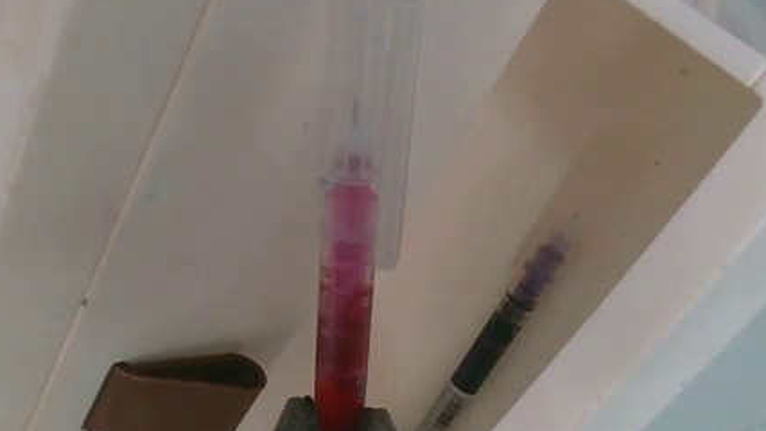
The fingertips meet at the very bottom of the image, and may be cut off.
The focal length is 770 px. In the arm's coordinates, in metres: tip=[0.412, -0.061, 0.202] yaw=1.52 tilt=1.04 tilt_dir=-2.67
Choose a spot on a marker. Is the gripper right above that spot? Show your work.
Marker: at (503, 324)
Going straight down, the gripper lands at: (492, 392)
Gap right in the image ≈ -0.020 m
Gap up in the image ≈ 0.015 m
Image right, in the arm's axes = (cos(yaw), sin(yaw)) = (cos(1.52), sin(1.52)) = (0.051, 0.999)
Image up, in the arm's axes = (-sin(yaw), cos(yaw)) = (-0.999, 0.051)
Move = gap right · image right + gap up · image up = -0.020 · (0.051, 0.999) + 0.015 · (-0.999, 0.051) = (-0.016, -0.019) m
Goal = tip + move = (0.412, -0.061) + (-0.016, -0.019) = (0.396, -0.080) m
Distance to move = √((-0.016)² + (-0.019)²) = 0.025 m
Lined up (within 0.02 m)? 0.025 ≥ 0.02, so no
